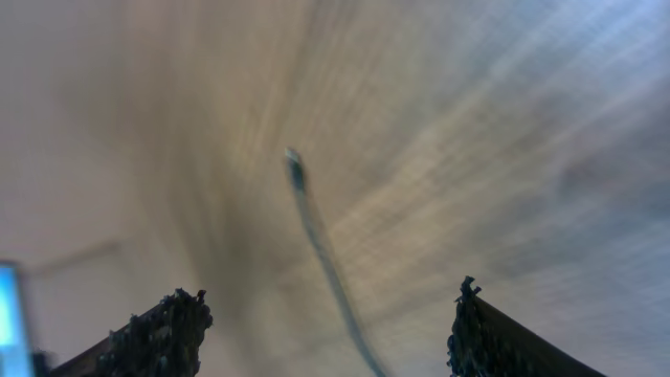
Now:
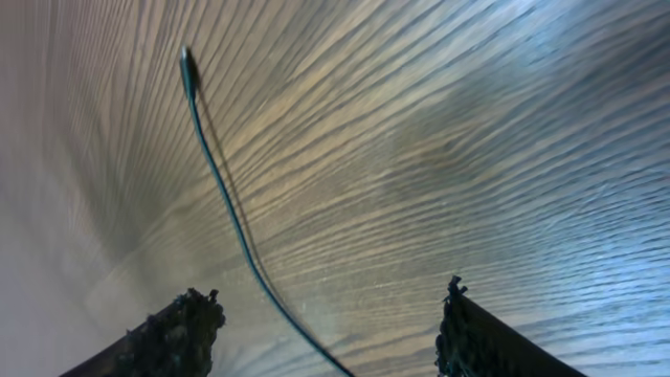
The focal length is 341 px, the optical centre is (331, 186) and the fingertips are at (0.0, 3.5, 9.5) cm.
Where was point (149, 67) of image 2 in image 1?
[255, 165]
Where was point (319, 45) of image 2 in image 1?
[413, 145]
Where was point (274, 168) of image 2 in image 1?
[376, 250]
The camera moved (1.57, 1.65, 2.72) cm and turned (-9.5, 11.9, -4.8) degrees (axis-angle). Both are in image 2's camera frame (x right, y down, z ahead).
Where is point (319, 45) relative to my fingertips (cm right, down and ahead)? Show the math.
Same point in image 1: (413, 145)
Lens distortion: small
Corrected for the turn = (413, 145) rotated by (9.5, -11.9, 4.8) degrees = (348, 92)
Disparity in y = 92 - 45 = 47 px
Pixels from centre = 92 - 186 = -94 px
Depth = (focal length * move down - pixels from centre * move ahead) / disparity = (341 * 1.65 - (-94) * 2.72) / 47 = (562.65 - (-255.68)) / 47 = 818.33 / 47 = 17.4 cm
Right of the camera = (x - centre x) * depth / focal length = (319 - 331) * 17.4 / 341 = -0.6 cm
Down from the camera = (y - centre y) * depth / focal length = (45 - 186) * 17.4 / 341 = -7.2 cm
From the fingertips = (right, down, depth) - fingertips = (-0.6, -7.2, 17.4) - (0.0, 3.5, 9.5) = (-0.6, -10.7, 7.9) cm
Would the fingertips close on that exact spot? no
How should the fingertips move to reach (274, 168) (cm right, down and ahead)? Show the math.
Same point in image 1: (376, 250)
Lens distortion: small
Corrected for the turn = (376, 250) rotated by (9.5, -11.9, 4.8) degrees = (302, 193)
Disparity in x = 302 - 274 = 28 px
Pixels from centre = 302 - 331 = -29 px
Depth = (focal length * move right - pixels from centre * move ahead) / disparity = (341 * 1.57 - (-29) * 2.72) / 28 = (535.37 - (-78.88)) / 28 = 614.25 / 28 = 21.9 cm
Right of the camera = (x - centre x) * depth / focal length = (274 - 331) * 21.9 / 341 = -3.7 cm
Down from the camera = (y - centre y) * depth / focal length = (168 - 186) * 21.9 / 341 = -1.2 cm
From the fingertips = (right, down, depth) - fingertips = (-3.7, -1.2, 21.9) - (0.0, 3.5, 9.5) = (-3.7, -4.7, 12.4) cm
Would the fingertips close on that exact spot? no
